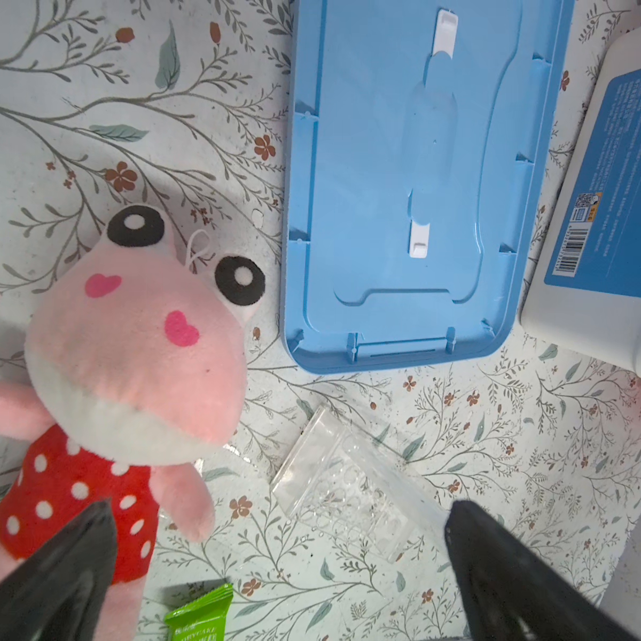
To put a marker next to the QR code on the side nearest the green snack packet at (200,613), should it go on the left or right of the QR code in the photo?
A: left B: right
A
If this photo were mirrored by mistake, on which side of the green snack packet at (200,613) would the QR code appear, right or left?
A: right B: left
B
If the barcode were shoved to the right across the picture, would it head toward the edge or the middle?
A: the middle B: the edge
B
In an upside-down mirrored copy of this picture, flipped only top to bottom, which half holds the barcode: left or right?
A: right B: left
A
